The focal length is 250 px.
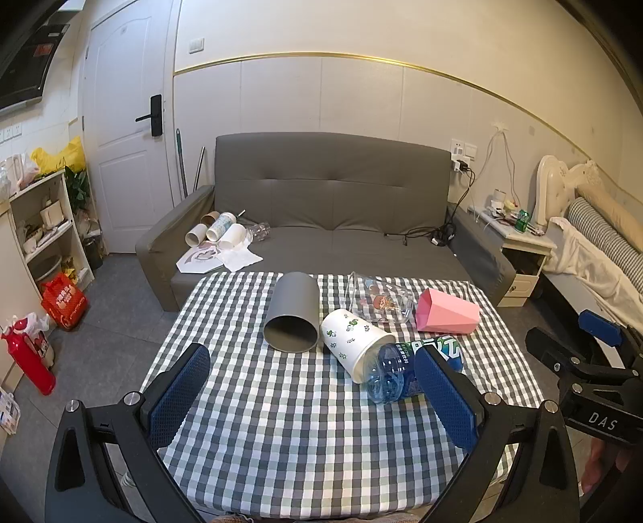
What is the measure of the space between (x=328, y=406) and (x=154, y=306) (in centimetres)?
119.4

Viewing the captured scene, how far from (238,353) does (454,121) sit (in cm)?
138.9

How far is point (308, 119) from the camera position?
3.360ft

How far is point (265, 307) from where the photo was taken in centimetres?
39.4

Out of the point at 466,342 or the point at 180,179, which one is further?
the point at 180,179

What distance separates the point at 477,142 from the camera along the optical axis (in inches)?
38.75

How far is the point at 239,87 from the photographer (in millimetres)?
924

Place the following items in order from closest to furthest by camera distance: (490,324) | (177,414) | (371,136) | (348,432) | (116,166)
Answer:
(177,414) < (348,432) < (490,324) < (371,136) < (116,166)

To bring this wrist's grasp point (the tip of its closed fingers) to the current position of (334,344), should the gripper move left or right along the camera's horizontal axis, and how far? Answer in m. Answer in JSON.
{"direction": "right", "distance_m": 0.027}

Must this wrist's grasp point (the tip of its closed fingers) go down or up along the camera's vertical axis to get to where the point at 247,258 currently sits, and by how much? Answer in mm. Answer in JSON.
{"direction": "up", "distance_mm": 99}

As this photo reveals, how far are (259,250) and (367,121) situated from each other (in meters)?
0.81

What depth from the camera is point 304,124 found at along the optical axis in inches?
40.98

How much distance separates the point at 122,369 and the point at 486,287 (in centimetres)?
152.6

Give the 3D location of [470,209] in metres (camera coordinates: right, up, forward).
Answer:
(0.919, 0.382, 1.190)

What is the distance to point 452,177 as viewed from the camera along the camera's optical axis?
110.1 cm

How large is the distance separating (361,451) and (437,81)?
1442 mm

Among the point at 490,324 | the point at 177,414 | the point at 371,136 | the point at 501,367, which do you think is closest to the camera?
the point at 177,414

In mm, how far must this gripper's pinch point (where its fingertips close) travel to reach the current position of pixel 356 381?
170

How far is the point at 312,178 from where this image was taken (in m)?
1.07

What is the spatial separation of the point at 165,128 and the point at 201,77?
35.7 cm

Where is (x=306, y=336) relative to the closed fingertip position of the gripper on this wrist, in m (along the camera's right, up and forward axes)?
(-0.007, -0.051, 0.207)

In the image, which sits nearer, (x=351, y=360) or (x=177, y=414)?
(x=177, y=414)

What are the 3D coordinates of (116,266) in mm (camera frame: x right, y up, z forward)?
(-1435, 66, 1393)

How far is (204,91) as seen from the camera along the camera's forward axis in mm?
924

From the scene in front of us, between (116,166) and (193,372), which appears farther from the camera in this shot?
(116,166)

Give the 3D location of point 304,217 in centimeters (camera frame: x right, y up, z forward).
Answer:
(-3.7, 27.4, 113.8)

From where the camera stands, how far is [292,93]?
0.95m
